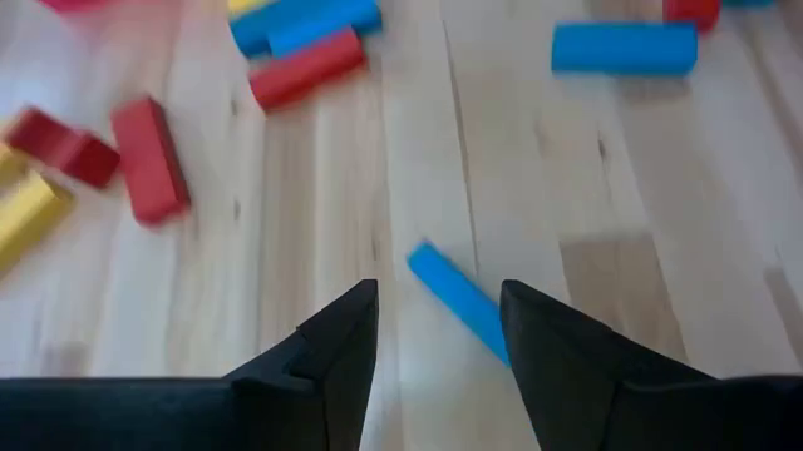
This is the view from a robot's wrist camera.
In the wrist camera image, does the gripper need to move up or down to point straight at the blue block? Answer in a sentence.
In this camera frame, the fingers aim at the blue block once they move down.
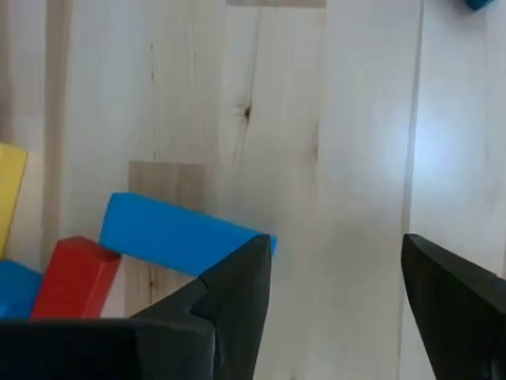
In the wrist camera image, does the gripper need to move up or down to point straight at the red block at pixel 70,281? Answer in a sentence.
In this camera frame, the fingers aim at the red block at pixel 70,281 once they move down.
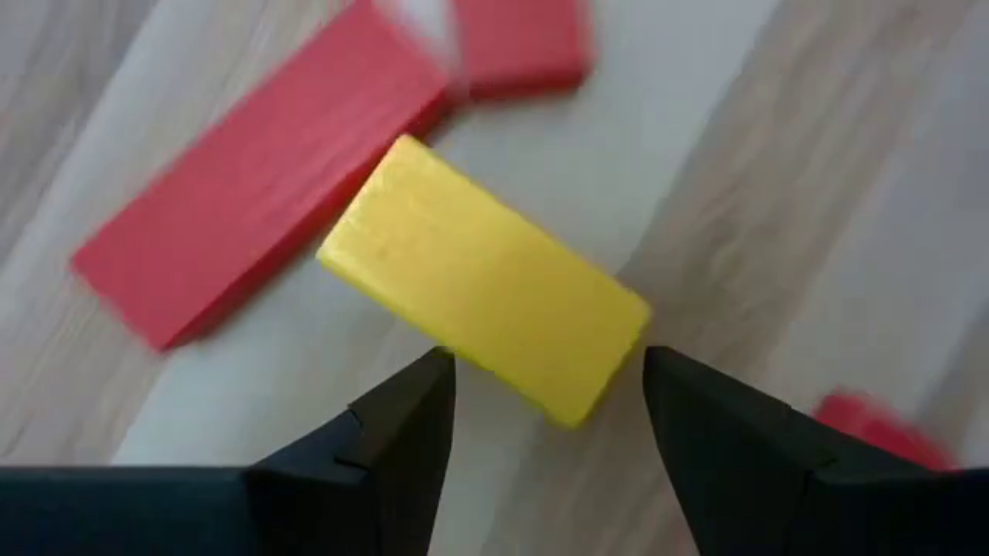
In the wrist camera image, does the gripper need to move up or down to point straight at the yellow block? Answer in a sentence.
In this camera frame, the fingers aim at the yellow block once they move up.
